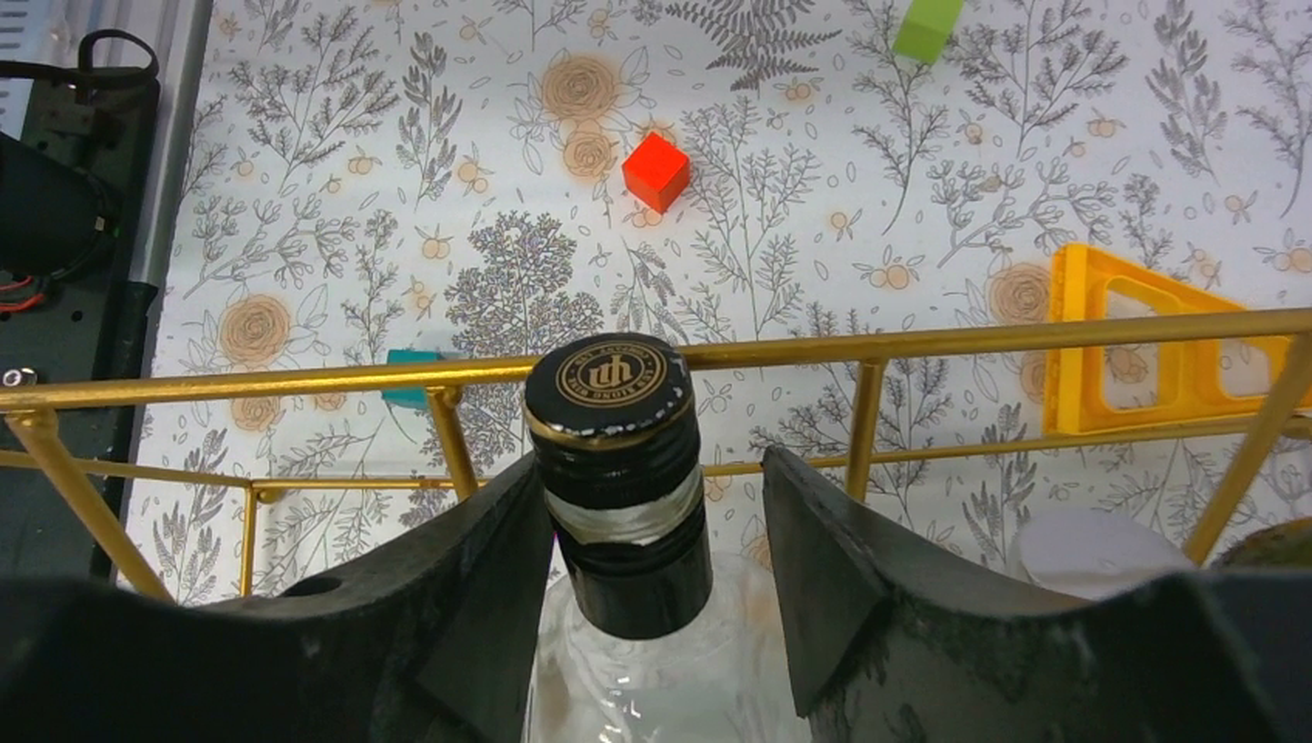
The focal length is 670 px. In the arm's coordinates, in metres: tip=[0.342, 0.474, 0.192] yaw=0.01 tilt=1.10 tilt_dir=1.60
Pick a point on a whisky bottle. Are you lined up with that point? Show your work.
Whisky bottle: pixel (653, 627)
Where the gripper would land, going straight down: (658, 461)
Gap right in the image ≈ 0.000 m
Gap up in the image ≈ -0.033 m
Image right, in the arm's axes = (cos(yaw), sin(yaw)) = (cos(0.01), sin(0.01)) = (1.000, 0.010)
Image up, in the arm's axes = (-sin(yaw), cos(yaw)) = (-0.010, 1.000)
Move = gap right × image right + gap up × image up = 0.000 × (1.000, 0.010) + (-0.033) × (-0.010, 1.000) = (0.000, -0.033) m
Goal = tip + move = (0.342, 0.474) + (0.000, -0.033) = (0.342, 0.441) m
Length of the move = √(0.000² + (-0.033)²) = 0.033 m
Lined up (within 0.02 m)? 0.033 ≥ 0.02, so no
